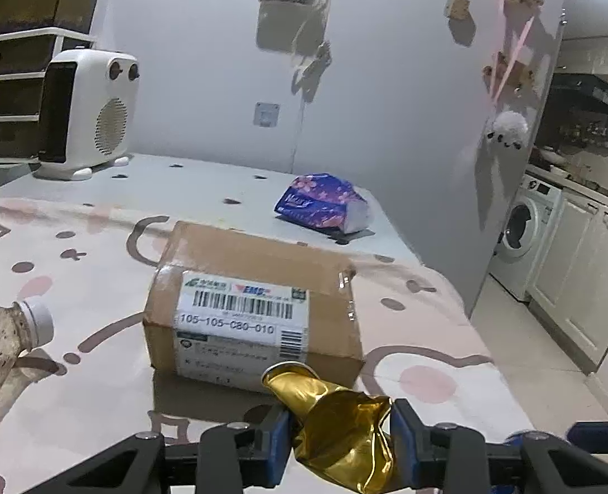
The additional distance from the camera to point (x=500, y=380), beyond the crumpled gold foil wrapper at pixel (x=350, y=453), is 18 centimetres.
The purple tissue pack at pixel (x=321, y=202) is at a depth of 60 centimetres.
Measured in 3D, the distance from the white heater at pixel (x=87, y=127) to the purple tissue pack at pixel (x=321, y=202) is 45 centimetres.
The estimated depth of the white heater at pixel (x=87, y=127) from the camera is 66 centimetres.
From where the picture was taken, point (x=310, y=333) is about 23 centimetres away.
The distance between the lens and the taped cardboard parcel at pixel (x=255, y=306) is 24 centimetres.
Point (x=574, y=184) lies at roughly 216 centimetres from the camera.
